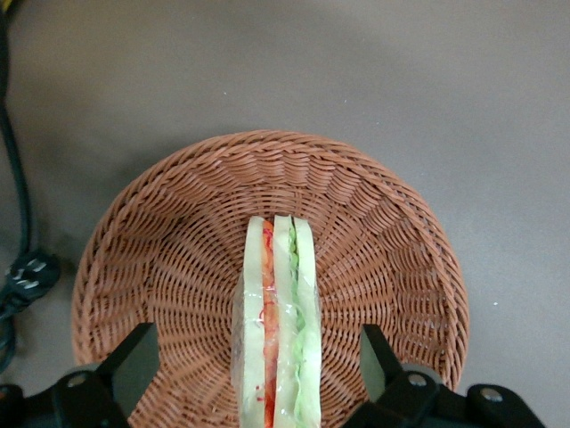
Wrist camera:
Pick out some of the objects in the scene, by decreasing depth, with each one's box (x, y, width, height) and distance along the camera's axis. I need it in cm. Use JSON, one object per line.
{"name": "brown wicker basket", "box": [73, 131, 395, 297], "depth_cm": 29.4}
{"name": "black power plug", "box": [0, 250, 61, 123], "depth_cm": 27.9}
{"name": "wrapped sandwich", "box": [232, 216, 90, 212], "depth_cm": 20.5}

